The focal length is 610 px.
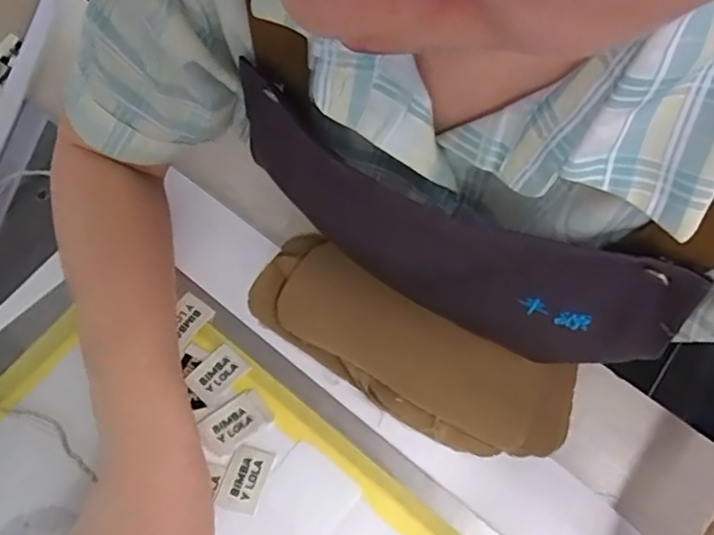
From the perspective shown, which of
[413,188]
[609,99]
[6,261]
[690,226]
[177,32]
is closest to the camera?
[609,99]

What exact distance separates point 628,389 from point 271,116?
316mm

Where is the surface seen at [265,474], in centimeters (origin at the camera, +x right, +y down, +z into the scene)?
(-6.0, 13.6, 39.8)

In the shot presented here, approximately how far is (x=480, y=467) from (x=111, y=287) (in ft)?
0.874

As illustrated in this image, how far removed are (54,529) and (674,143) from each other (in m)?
0.408

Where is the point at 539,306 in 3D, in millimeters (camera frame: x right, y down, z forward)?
(99, 21, 327)

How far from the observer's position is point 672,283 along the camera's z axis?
0.854ft

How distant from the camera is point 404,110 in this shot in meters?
0.268

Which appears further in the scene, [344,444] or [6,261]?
[6,261]

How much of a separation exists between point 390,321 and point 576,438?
0.154 meters

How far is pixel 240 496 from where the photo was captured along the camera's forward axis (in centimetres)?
39.1

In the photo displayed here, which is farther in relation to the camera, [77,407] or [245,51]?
[77,407]

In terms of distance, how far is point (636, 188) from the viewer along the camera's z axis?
0.766 ft

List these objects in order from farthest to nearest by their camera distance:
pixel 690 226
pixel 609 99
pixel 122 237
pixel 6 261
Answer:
pixel 6 261 → pixel 122 237 → pixel 690 226 → pixel 609 99

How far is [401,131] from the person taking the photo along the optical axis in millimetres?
272

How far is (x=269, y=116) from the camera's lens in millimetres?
320

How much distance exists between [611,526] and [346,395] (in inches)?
7.60

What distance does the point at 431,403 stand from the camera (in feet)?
1.332

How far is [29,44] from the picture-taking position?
50.5cm

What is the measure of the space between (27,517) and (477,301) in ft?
1.036

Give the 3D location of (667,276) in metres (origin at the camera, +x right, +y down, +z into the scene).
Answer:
(0.133, 0.004, 0.259)

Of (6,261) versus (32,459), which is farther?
(6,261)

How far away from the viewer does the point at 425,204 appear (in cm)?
33.8
